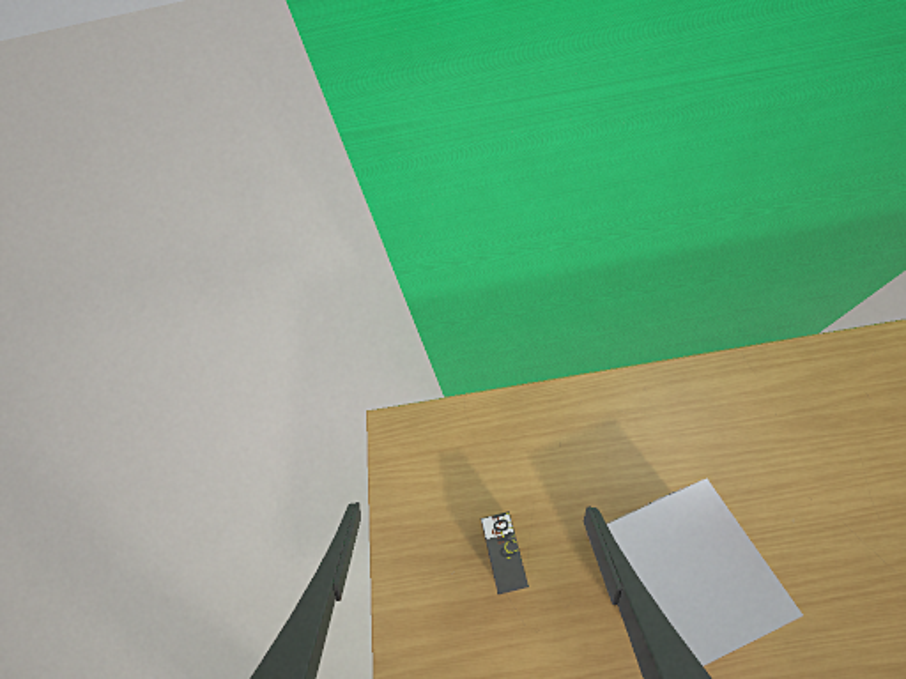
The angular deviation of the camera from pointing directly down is 30 degrees.
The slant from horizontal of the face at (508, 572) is 0 degrees.
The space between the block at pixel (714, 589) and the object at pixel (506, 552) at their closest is 5.3 cm.
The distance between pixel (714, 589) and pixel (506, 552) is 11.8 cm.
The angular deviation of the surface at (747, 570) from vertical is 90 degrees.
